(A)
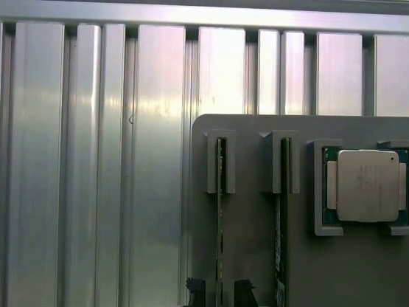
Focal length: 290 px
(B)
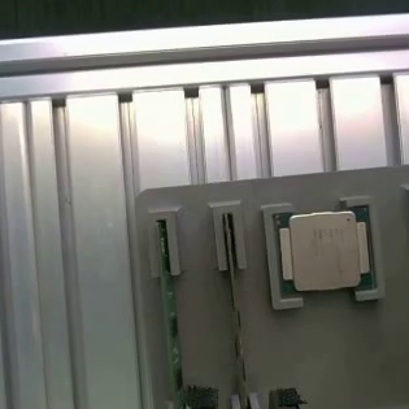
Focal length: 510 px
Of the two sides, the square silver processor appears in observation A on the right.
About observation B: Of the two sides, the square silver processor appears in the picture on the right.
